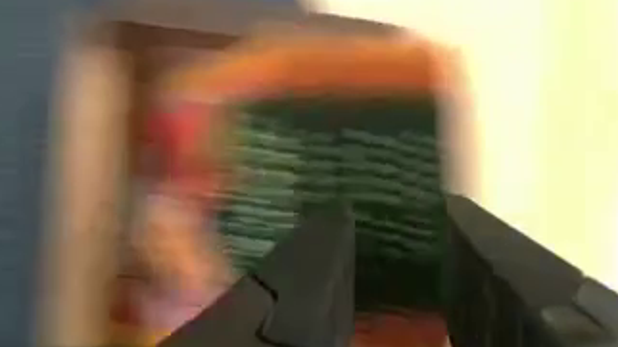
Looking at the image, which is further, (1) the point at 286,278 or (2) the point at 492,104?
(2) the point at 492,104

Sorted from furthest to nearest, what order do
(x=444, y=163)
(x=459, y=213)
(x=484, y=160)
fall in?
(x=484, y=160) → (x=444, y=163) → (x=459, y=213)

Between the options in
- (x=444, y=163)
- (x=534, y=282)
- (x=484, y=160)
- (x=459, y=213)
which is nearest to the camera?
(x=534, y=282)

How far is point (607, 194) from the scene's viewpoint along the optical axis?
24.0 cm

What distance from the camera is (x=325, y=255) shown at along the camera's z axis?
8.3 centimetres

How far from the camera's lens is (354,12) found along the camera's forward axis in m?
0.211

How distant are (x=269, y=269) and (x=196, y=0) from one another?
135mm

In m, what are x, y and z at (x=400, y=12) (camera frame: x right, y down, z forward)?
(0.032, -0.057, 0.217)

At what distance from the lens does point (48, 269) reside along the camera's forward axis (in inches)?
6.60

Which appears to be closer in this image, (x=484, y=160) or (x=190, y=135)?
(x=190, y=135)

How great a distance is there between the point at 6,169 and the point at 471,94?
15.2 centimetres

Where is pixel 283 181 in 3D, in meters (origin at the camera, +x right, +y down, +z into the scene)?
(-0.005, 0.001, 0.120)

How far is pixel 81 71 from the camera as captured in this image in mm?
176

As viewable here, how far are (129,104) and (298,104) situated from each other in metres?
0.037

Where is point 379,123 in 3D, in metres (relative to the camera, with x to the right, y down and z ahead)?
(0.013, -0.010, 0.118)

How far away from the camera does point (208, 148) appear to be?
12.6cm

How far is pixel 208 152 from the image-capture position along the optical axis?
12.6cm

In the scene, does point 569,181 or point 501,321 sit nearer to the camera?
point 501,321

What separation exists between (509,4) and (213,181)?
0.525 feet

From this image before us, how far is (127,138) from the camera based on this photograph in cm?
13.2

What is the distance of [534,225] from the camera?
22.6 cm

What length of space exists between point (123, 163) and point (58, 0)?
7.3cm

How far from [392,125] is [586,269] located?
0.494ft
